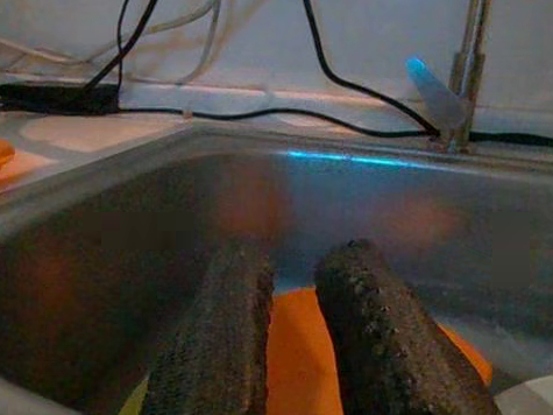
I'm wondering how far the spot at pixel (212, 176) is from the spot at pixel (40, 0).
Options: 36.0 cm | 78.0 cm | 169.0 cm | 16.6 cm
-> 36.0 cm
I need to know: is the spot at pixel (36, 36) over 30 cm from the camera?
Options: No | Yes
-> Yes
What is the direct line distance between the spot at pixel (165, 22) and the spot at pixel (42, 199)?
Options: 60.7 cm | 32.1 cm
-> 32.1 cm
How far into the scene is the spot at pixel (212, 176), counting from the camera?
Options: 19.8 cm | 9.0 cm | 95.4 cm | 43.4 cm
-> 43.4 cm
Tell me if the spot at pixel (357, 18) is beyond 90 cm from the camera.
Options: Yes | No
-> No
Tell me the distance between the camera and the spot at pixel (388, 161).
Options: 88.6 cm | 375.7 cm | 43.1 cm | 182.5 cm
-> 43.1 cm
